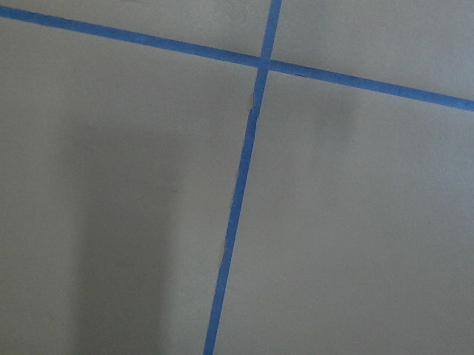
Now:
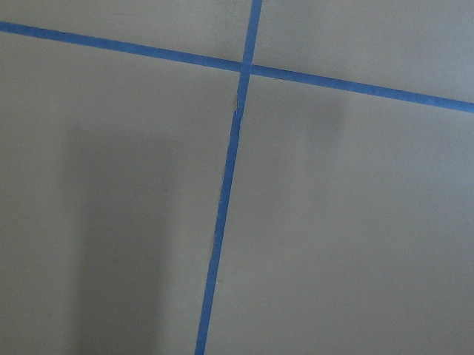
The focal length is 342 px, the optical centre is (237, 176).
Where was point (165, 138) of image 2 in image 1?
[176, 136]
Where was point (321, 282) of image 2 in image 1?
[334, 291]
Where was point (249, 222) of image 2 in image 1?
[262, 227]
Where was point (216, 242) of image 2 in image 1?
[227, 247]
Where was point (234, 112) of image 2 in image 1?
[250, 111]
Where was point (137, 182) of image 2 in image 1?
[145, 182]
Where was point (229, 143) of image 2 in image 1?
[243, 144]
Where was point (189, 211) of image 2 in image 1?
[199, 213]
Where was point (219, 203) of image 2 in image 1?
[231, 206]
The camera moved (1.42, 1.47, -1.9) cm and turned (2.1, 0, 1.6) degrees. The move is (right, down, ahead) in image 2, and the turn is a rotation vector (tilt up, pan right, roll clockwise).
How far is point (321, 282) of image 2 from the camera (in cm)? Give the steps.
Same point in image 1: (334, 291)
Lens distortion: small
Corrected for the turn = (334, 291) rotated by (-2.1, 0, -1.6) degrees = (339, 302)
Shift in y = 302 - 282 = 20 px
Pixels from centre = 302 - 176 = 126 px
Depth = (focal length * move down - pixels from centre * move ahead) / shift = (342 * 1.47 - 126 * (-1.9)) / 20 = (502.74 - (-239.4)) / 20 = 742.14 / 20 = 37.1 cm
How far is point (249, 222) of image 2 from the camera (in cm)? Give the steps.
Same point in image 1: (262, 227)
Lens distortion: small
Corrected for the turn = (262, 227) rotated by (-2.1, 0, -1.6) degrees = (264, 239)
Shift in y = 239 - 222 = 17 px
Pixels from centre = 239 - 176 = 63 px
Depth = (focal length * move down - pixels from centre * move ahead) / shift = (342 * 1.47 - 63 * (-1.9)) / 17 = (502.74 - (-119.7)) / 17 = 622.44 / 17 = 36.6 cm
